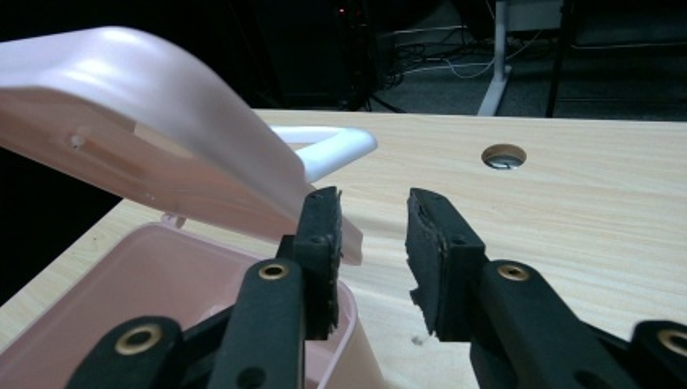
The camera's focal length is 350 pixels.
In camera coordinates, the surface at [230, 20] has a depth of 1443 mm.
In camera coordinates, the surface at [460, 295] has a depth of 79 mm.
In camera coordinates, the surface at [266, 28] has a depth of 1553 mm.
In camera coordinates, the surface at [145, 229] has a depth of 286 mm.
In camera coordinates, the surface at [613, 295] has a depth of 278 mm.
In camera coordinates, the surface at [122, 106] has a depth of 75 mm.
